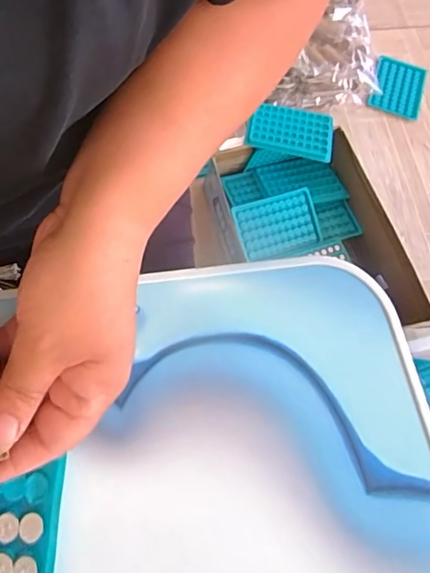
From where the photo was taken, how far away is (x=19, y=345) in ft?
0.713

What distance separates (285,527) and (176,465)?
0.057 m

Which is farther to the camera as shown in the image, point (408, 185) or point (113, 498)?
point (408, 185)

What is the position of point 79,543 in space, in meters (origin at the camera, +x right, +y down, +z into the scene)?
(-0.070, 0.116, 0.266)

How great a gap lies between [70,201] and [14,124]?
4.7 cm

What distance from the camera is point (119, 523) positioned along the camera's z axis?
0.273 m

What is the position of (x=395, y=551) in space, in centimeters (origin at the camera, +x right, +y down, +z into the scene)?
(7.9, 11.5, 29.4)

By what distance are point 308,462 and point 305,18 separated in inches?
9.46

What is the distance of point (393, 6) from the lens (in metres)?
1.007

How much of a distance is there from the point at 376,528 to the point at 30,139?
254 millimetres

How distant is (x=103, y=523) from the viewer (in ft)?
0.887

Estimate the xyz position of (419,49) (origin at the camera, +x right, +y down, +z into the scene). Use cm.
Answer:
(43.3, -50.8, 99.4)

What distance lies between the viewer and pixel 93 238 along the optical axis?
0.211 m

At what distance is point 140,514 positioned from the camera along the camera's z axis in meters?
0.275

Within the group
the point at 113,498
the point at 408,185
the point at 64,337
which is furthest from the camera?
the point at 408,185

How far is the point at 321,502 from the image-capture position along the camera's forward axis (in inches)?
11.42

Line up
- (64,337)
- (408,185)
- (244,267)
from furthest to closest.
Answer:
(408,185)
(244,267)
(64,337)

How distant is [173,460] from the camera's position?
0.280 m

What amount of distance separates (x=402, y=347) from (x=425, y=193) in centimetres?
70.7

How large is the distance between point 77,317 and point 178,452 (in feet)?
0.341

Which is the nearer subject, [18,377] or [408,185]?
[18,377]

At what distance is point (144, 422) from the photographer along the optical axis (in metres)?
0.281
